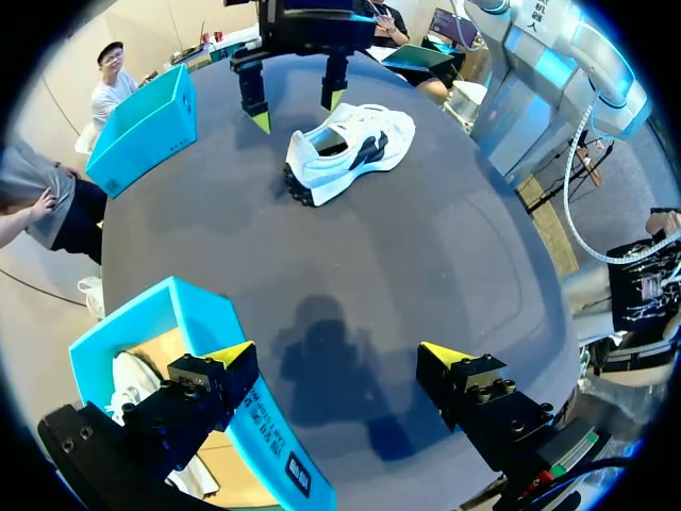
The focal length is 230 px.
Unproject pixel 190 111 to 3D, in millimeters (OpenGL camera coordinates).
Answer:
(-392, 395, -400)

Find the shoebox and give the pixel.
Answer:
[176,325]

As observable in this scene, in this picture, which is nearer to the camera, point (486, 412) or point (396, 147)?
point (486, 412)

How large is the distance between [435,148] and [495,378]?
0.497 meters

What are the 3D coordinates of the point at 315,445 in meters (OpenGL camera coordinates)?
(-0.034, -0.272, -0.246)

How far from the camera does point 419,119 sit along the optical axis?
18.11 inches

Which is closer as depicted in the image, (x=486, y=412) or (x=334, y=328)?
(x=486, y=412)

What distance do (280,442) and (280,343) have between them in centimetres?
14.1

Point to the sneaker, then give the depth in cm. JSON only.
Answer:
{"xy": [351, 149], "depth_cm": 29.9}

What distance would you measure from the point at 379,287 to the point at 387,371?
0.405ft

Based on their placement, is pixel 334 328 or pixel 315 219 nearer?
pixel 334 328

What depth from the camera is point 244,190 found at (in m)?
0.369

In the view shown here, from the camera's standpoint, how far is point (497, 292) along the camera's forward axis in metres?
0.333

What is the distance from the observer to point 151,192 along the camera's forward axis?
0.365 m

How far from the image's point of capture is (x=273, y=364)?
284mm

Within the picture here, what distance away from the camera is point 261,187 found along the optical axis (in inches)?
14.59

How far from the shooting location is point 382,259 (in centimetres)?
34.1

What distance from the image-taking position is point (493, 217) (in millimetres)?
381

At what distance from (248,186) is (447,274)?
1.238 feet
